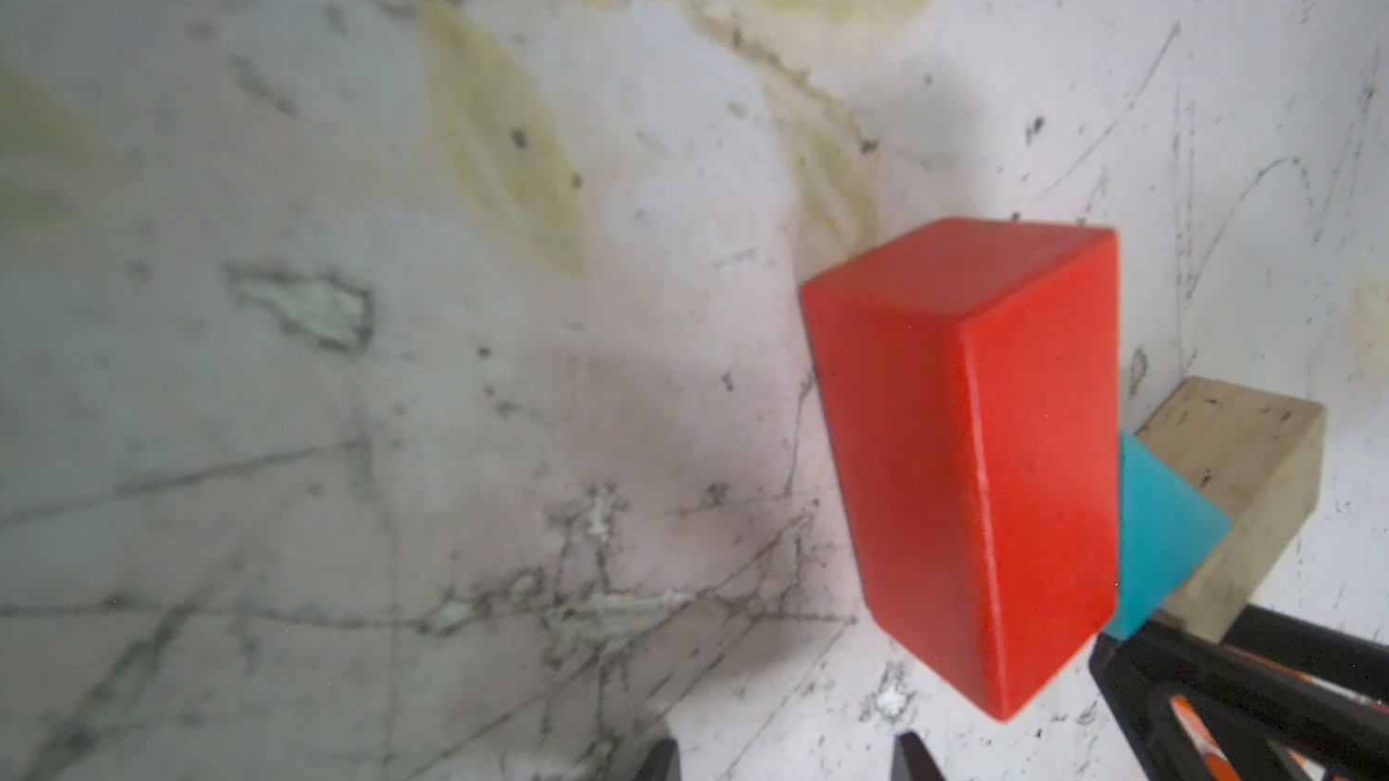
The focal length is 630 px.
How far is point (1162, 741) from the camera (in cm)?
12.3
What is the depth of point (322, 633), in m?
0.066
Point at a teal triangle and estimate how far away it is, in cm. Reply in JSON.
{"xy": [1171, 526], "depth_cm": 11.1}
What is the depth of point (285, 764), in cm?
6.7
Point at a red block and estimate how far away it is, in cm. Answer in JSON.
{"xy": [965, 326], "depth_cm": 6.6}
